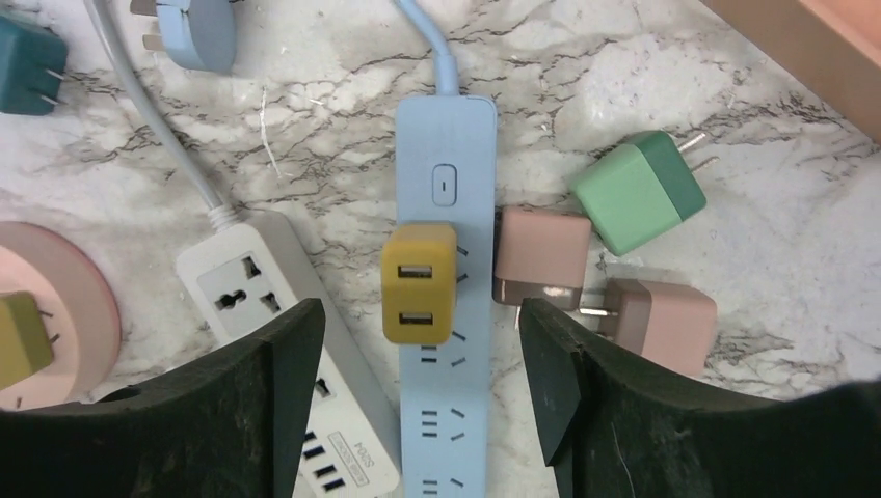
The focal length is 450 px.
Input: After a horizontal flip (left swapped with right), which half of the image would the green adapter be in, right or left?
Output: left
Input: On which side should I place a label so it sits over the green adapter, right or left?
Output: right
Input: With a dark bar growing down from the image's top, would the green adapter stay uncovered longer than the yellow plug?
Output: no
